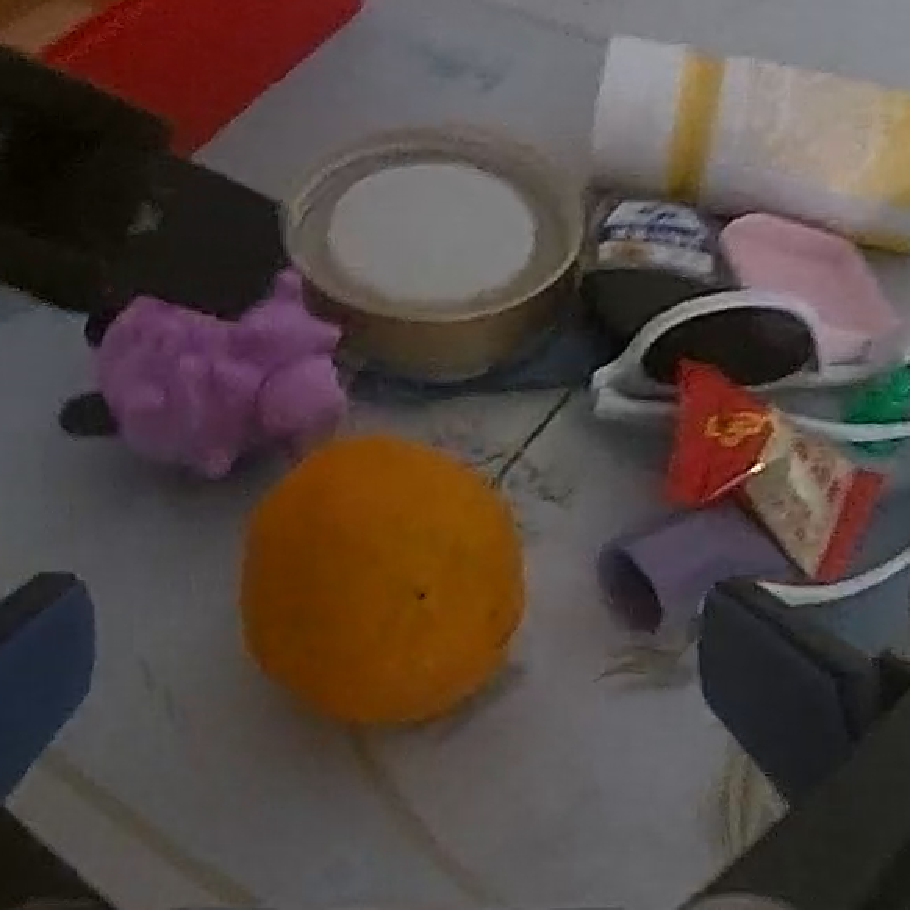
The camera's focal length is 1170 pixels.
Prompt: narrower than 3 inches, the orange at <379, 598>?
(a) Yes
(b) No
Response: a

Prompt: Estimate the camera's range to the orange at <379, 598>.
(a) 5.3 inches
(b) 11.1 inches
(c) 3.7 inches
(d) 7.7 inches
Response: d

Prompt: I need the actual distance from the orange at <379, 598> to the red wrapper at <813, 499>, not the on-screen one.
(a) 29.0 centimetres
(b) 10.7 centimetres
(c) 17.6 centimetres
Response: b

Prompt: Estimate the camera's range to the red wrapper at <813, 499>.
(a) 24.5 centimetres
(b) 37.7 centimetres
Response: a

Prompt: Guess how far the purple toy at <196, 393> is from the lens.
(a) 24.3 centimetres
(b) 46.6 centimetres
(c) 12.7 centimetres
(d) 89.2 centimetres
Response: a

